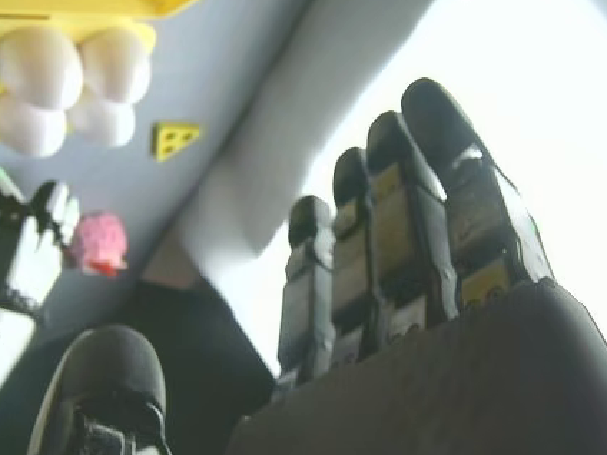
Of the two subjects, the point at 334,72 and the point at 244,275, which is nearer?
the point at 334,72

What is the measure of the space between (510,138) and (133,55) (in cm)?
23.9

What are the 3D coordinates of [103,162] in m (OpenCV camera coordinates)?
(-0.172, -0.055, 0.412)

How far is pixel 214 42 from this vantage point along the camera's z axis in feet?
1.19

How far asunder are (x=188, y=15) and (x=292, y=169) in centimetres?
18.6

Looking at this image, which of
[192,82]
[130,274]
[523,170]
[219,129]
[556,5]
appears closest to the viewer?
[556,5]

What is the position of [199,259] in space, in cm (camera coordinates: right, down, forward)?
(-14.1, 4.4, 63.3)

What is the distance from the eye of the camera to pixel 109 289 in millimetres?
708

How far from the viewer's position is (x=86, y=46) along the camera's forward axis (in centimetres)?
25.5

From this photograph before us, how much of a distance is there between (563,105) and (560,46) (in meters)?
0.03

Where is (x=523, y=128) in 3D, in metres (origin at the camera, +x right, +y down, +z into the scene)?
(0.143, -0.065, 0.305)

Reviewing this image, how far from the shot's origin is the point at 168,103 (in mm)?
393

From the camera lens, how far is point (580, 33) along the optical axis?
0.843 feet

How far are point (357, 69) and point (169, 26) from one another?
14.6cm

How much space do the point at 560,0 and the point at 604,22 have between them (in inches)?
1.04

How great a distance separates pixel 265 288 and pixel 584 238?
351mm

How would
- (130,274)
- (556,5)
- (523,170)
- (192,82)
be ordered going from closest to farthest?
1. (556,5)
2. (523,170)
3. (192,82)
4. (130,274)

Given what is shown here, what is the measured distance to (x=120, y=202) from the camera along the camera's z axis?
0.49 meters

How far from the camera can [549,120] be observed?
29.1 centimetres

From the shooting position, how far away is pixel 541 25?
27.0cm

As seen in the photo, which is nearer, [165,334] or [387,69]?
[387,69]

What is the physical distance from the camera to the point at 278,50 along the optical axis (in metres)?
0.42
